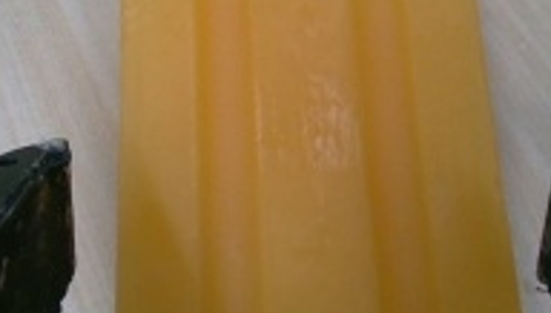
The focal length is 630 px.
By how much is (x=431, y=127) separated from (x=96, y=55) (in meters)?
0.081

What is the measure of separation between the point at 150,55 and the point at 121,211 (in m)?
0.031

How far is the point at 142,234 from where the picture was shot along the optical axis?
0.114m

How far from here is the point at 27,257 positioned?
0.254 ft

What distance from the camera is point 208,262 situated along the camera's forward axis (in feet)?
0.372

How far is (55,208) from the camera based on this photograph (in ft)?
0.282

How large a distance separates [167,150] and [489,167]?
6.1 centimetres

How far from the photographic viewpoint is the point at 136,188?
4.54 inches

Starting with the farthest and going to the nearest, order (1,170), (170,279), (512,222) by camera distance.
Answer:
(512,222)
(170,279)
(1,170)

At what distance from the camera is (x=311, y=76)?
122 mm

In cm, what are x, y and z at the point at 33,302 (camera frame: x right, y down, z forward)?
(-3.1, 1.9, 8.0)

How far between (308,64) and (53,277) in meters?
0.063

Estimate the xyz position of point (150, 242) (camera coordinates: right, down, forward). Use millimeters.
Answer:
(-23, 16, 113)

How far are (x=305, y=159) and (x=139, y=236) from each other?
0.111ft

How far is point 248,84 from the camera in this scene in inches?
4.75

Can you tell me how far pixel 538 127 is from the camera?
15.1 centimetres

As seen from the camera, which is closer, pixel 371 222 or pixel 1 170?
pixel 1 170

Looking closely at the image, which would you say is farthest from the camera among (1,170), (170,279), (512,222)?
(512,222)

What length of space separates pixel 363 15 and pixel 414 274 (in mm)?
51

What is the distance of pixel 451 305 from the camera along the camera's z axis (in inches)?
4.52

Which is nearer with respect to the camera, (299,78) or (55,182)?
(55,182)

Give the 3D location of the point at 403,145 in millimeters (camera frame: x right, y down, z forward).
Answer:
(24, -2, 121)

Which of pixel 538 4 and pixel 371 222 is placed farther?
pixel 538 4
